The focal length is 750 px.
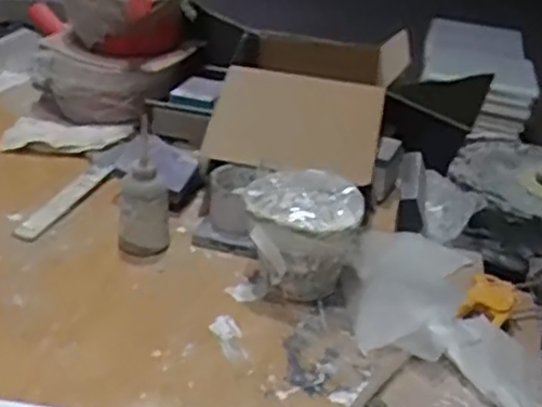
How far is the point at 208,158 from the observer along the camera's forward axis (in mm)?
1082

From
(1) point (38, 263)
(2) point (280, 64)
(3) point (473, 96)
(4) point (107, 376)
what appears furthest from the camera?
(3) point (473, 96)

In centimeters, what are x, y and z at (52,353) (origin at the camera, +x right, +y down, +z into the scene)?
(-21.8, 15.0, 74.8)

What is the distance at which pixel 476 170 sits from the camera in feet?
4.600

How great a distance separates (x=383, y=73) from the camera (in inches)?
48.88

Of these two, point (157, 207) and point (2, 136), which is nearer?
point (157, 207)

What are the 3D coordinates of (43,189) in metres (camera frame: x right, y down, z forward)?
(-0.310, -0.018, 1.024)

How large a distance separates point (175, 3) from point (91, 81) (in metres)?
0.190

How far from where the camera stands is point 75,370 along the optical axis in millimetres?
726

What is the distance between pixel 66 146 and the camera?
112.8 centimetres

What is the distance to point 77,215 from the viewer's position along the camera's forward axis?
97.9 cm

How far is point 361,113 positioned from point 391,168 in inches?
4.31

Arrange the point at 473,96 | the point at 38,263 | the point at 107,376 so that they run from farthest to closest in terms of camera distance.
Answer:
the point at 473,96 → the point at 38,263 → the point at 107,376

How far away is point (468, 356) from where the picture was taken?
2.517 ft

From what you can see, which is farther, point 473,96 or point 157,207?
point 473,96

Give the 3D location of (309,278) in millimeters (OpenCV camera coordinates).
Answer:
(44, 85, 854)

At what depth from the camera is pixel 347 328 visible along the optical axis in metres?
0.832

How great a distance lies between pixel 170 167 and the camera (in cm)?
104.3

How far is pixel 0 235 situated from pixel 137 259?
0.570 feet

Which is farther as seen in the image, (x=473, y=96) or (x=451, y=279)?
(x=473, y=96)

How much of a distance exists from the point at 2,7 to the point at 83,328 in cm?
89.1

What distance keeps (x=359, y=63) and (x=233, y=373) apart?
685 mm

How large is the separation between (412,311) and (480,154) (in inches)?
26.73
